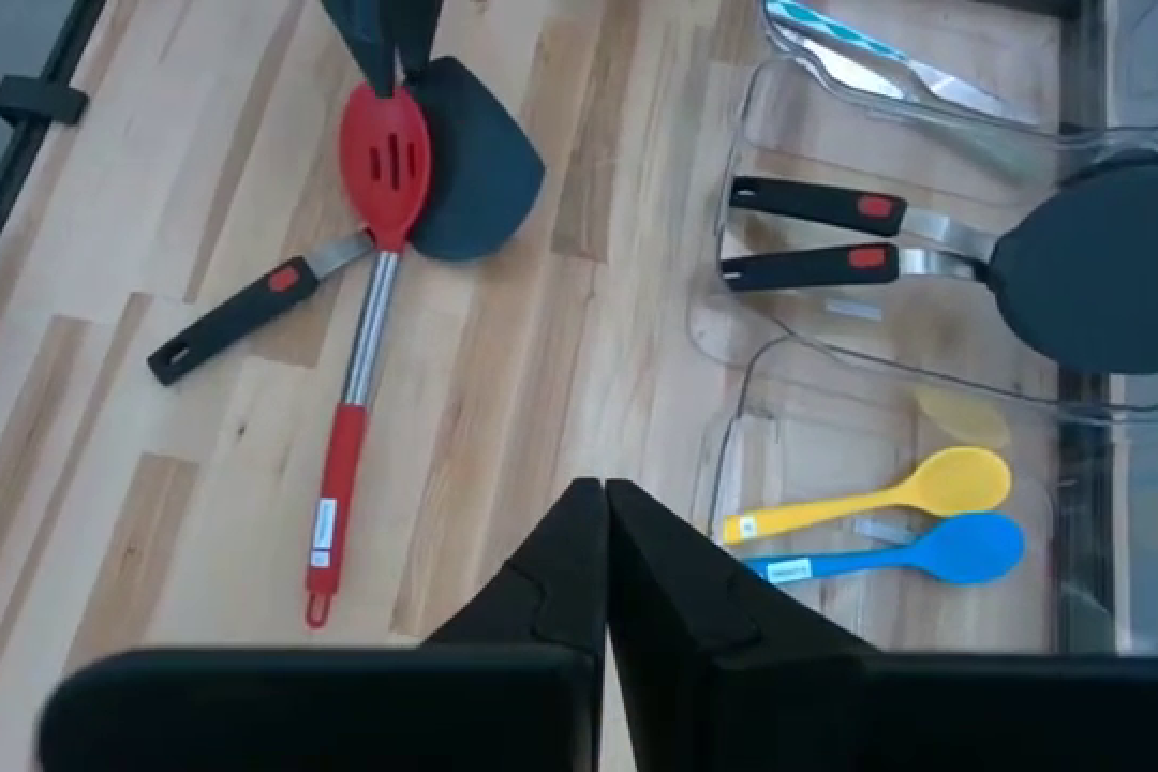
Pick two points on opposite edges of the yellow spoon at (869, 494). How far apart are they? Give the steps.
Real span ≈ 18.0 cm
Opposite edges: (729, 517), (1008, 472)
Apparent span = √((1008 − 729)² + (517 − 472)²) = 283 px
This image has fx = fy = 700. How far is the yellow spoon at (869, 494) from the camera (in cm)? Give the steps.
Distance = focal length × real span ÷ apparent span = 700 × 18.0 ÷ 283 = 44.5 cm
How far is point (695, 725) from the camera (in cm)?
6.2
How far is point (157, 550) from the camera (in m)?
0.417
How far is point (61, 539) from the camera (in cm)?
41.6
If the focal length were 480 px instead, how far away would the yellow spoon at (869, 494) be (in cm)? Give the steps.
Distance = focal length × real span ÷ apparent span = 480 × 18.0 ÷ 283 = 30.5 cm
